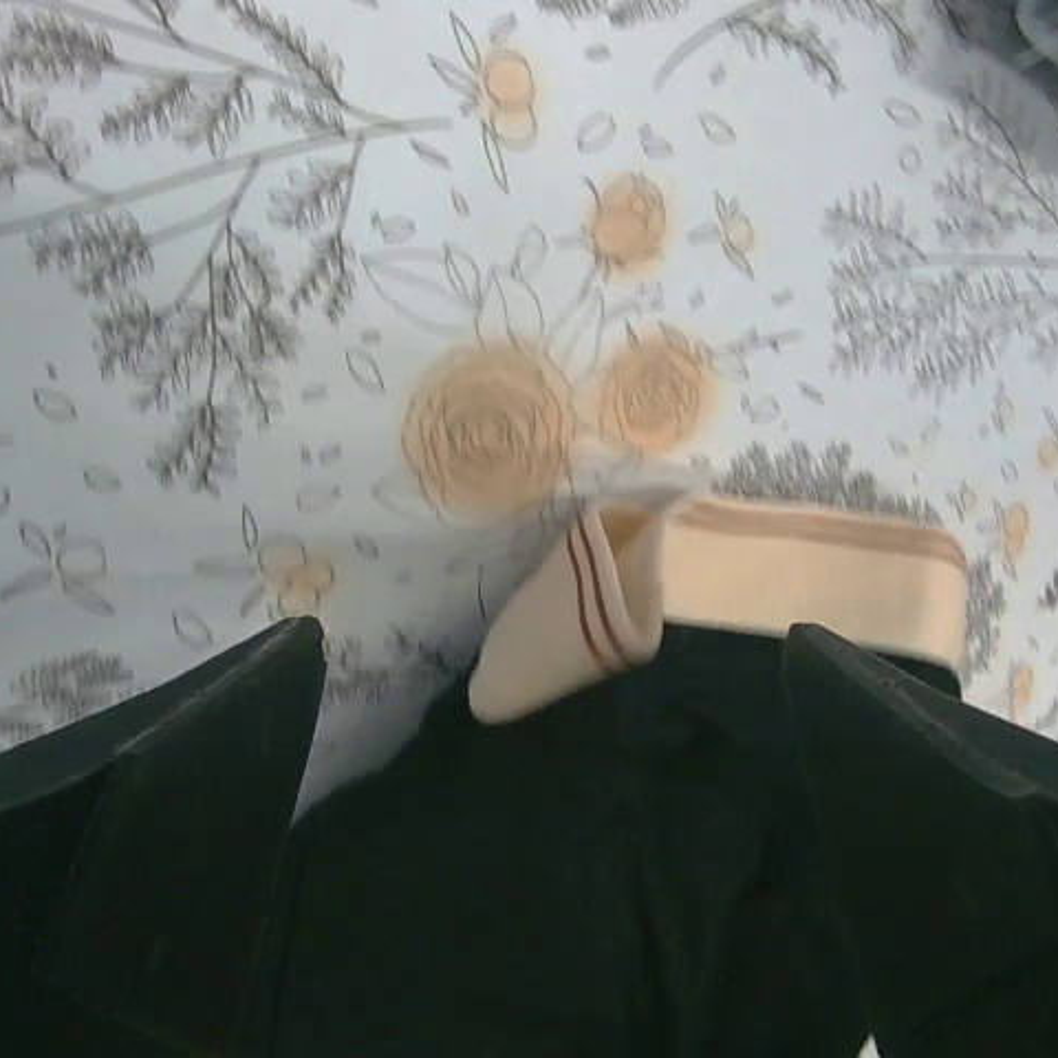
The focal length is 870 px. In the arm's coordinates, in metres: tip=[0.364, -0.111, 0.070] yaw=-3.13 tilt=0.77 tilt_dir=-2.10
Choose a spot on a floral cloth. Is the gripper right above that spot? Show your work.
Floral cloth: pixel (281, 307)
Spot straight below the gripper: (537, 630)
Error right in the picture ≈ -0.033 m
Error up in the picture ≈ 0.056 m
Picture right, in the arm's axes = (cos(yaw), sin(yaw)) = (cos(-3.13), sin(-3.13)) = (-1.000, -0.012)
Picture up, in the arm's axes = (-sin(yaw), cos(yaw)) = (0.012, -1.000)
Move = error right · picture right + error up · picture up = -0.033 · (-1.000, -0.012) + 0.056 · (0.012, -1.000) = (0.034, -0.056) m
Target = tip + move = (0.364, -0.111) + (0.034, -0.056) = (0.398, -0.167) m
Distance to move = √(0.034² + (-0.056)²) = 0.066 m
Lined up (within 0.02 m)? 0.066 ≥ 0.02, so no
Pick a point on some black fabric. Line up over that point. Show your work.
Black fabric: pixel (574, 880)
Spot straight below the gripper: (537, 630)
Error right in the picture ≈ 0.026 m
Error up in the picture ≈ -0.081 m
Picture right, in the arm's axes = (cos(yaw), sin(yaw)) = (cos(-3.13), sin(-3.13)) = (-1.000, -0.012)
Picture up, in the arm's axes = (-sin(yaw), cos(yaw)) = (0.012, -1.000)
Move = error right · picture right + error up · picture up = 0.026 · (-1.000, -0.012) + (-0.081) · (0.012, -1.000) = (-0.027, 0.081) m
Target = tip + move = (0.364, -0.111) + (-0.027, 0.081) = (0.337, -0.030) m
Distance to move = √((-0.027)² + 0.081²) = 0.085 m
Already lined up (within 0.02 m)? 0.085 ≥ 0.02, so no
